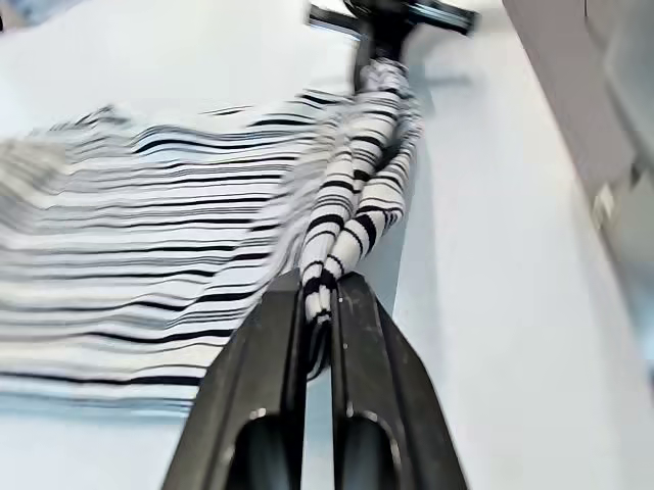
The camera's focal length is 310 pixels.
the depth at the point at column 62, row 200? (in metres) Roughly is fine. Approx. 0.24 m.
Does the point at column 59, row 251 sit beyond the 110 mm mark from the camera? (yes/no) Yes.
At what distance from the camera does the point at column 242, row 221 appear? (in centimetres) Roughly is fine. Approx. 20 cm.
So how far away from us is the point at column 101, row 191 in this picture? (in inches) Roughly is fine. Approx. 9 in.
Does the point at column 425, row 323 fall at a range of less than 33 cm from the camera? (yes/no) Yes.
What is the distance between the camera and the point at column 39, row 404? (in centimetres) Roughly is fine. Approx. 16 cm.
